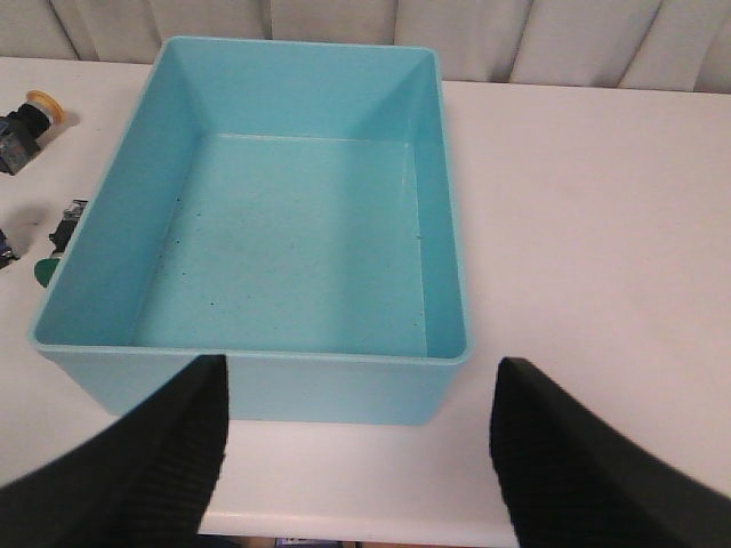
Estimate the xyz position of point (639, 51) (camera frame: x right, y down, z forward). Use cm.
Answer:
(29.9, -22.5, 61.1)

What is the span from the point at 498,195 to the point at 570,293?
0.386ft

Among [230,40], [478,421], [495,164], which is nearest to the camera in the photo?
[478,421]

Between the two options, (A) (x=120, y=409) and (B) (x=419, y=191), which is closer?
(A) (x=120, y=409)

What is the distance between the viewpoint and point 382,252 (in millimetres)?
471

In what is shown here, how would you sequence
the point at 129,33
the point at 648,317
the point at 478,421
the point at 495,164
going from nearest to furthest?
the point at 478,421
the point at 648,317
the point at 495,164
the point at 129,33

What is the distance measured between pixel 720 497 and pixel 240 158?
0.511m

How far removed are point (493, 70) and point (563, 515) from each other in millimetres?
618

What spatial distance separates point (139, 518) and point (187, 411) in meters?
0.020

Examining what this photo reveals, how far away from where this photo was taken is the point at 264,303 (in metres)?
0.432

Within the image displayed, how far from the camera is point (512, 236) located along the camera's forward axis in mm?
495

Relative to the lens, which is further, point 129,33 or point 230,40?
point 129,33

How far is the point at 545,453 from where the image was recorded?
0.091 m

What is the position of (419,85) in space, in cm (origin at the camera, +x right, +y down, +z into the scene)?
(5.3, -15.9, 51.0)

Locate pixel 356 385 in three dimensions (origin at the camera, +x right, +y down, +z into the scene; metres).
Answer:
(-0.003, 0.072, 0.324)

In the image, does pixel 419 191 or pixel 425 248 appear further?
pixel 419 191

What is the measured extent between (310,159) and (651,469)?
0.490 metres

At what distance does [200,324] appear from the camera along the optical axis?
1.373ft

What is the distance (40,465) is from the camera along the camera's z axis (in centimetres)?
35.6

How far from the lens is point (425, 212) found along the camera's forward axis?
46.3 centimetres

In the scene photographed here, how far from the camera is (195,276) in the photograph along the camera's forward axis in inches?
17.54

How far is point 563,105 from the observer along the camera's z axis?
0.615 metres

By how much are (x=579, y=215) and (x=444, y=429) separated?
0.821 feet
